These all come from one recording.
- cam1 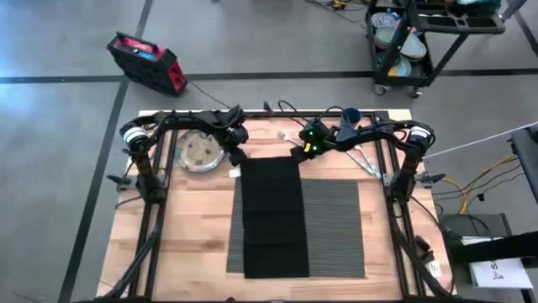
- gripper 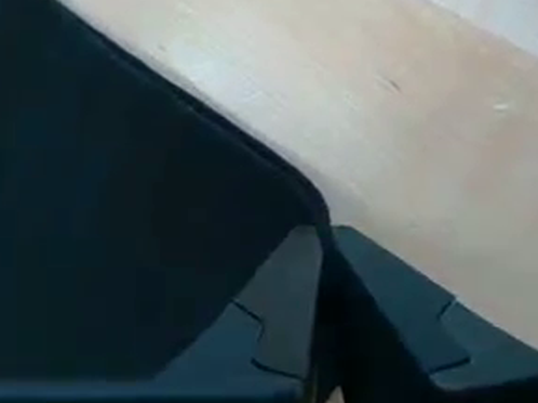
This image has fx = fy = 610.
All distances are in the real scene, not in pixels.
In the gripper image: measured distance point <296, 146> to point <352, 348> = 49mm
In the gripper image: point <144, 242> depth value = 142mm
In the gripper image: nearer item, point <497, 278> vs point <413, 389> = point <413, 389>
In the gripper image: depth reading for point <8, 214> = 171mm
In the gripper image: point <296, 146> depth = 122mm
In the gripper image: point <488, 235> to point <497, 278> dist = 7mm
